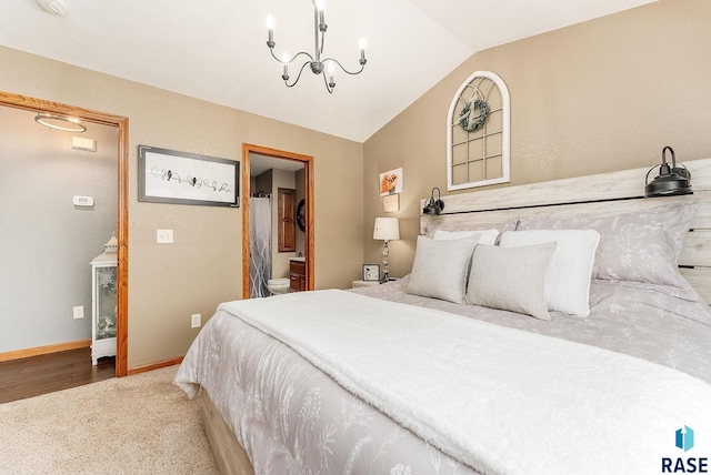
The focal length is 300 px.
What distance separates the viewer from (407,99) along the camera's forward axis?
333 centimetres

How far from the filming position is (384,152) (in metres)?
3.74

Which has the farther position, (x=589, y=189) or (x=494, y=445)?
(x=589, y=189)

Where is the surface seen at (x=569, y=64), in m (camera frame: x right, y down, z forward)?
(1.57, -1.27, 2.21)

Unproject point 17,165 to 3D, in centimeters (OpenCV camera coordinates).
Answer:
(-323, -69, 288)

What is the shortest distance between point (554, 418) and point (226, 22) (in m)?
2.81

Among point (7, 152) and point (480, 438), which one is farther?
point (7, 152)

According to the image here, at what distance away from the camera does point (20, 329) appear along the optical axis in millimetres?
2869

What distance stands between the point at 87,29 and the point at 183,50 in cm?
58

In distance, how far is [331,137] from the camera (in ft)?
12.3

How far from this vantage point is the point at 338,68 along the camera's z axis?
2.79m

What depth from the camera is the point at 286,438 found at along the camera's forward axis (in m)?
0.88

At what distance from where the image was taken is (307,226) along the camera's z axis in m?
3.56

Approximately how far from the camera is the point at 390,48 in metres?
2.61

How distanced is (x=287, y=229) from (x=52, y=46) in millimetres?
3712

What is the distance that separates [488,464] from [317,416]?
1.41 ft

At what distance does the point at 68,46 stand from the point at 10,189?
1.67 metres

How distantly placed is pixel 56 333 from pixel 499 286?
4.09 meters

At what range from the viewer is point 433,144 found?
3164 mm

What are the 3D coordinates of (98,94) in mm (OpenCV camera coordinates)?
(-2021, -1122, 2369)

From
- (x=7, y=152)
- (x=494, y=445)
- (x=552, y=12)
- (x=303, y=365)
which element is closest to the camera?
(x=494, y=445)

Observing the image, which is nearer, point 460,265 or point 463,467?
point 463,467

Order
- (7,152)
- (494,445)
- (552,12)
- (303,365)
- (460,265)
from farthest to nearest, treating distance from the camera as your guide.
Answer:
(7,152) > (552,12) > (460,265) > (303,365) > (494,445)
